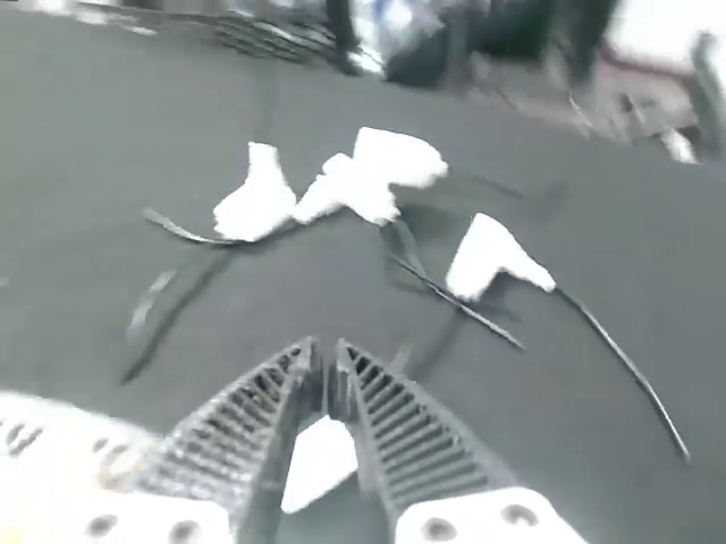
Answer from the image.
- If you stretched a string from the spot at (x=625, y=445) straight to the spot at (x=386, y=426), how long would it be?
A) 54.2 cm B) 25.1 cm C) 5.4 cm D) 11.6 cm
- B) 25.1 cm
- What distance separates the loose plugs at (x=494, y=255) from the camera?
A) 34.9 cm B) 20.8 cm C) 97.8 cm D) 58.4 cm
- A) 34.9 cm
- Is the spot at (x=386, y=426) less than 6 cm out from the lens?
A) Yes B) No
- B) No
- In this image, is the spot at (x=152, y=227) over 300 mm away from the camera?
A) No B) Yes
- B) Yes
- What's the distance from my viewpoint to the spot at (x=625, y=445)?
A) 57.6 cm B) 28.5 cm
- B) 28.5 cm
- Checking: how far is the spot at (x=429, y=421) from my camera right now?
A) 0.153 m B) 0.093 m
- B) 0.093 m
